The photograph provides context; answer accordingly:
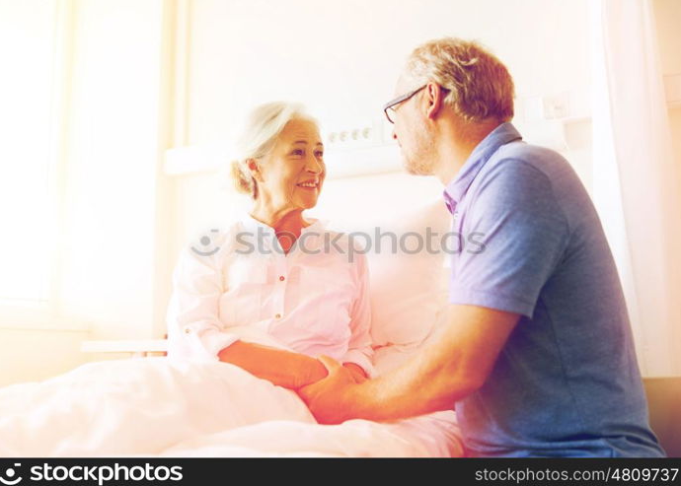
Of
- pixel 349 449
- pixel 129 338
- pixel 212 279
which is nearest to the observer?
pixel 349 449

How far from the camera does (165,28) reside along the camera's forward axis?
2.48 metres

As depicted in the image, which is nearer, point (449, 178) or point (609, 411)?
point (609, 411)

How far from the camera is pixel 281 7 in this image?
7.62 ft

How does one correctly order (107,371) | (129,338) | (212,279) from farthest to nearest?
1. (129,338)
2. (212,279)
3. (107,371)

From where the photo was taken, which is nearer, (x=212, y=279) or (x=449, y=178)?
(x=449, y=178)

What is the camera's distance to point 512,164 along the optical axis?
35.3 inches

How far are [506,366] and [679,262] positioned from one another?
2.80 feet

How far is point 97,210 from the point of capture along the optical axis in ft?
8.07

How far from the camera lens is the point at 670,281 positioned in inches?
58.1

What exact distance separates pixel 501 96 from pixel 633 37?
0.65 m

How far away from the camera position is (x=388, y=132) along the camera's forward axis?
2029mm

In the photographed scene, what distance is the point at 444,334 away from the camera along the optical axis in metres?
0.88

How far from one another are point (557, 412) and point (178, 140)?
1.92 meters

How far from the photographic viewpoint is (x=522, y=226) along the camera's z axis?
85cm

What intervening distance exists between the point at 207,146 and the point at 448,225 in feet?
3.50

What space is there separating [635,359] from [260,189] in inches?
41.6

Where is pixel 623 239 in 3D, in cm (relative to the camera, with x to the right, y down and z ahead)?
(66, -1, 151)

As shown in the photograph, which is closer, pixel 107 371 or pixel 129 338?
pixel 107 371

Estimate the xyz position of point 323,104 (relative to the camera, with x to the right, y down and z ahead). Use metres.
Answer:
(-0.06, -0.47, 2.17)

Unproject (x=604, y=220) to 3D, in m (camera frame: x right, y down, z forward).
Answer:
(0.64, -0.06, 1.56)

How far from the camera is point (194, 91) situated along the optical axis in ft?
8.06

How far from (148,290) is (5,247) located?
21.4 inches
